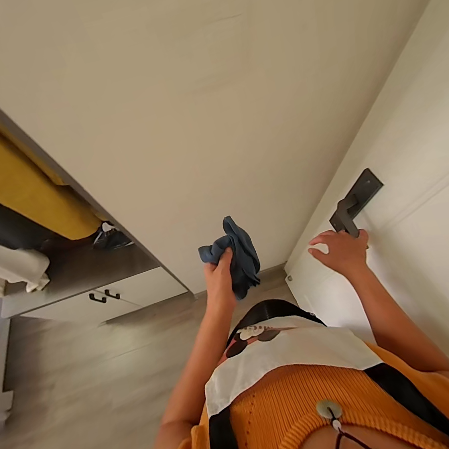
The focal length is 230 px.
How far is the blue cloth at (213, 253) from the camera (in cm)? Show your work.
Opposite edges: (228, 216), (239, 300)
Real size ≈ 16.5 cm
Size in pixels = sqrt((239 - 228)^2 + (300 - 216)^2) = 85 px
Depth = focal length * real size / size in pixels = 230 * 16.5 / 85 = 44.6 cm
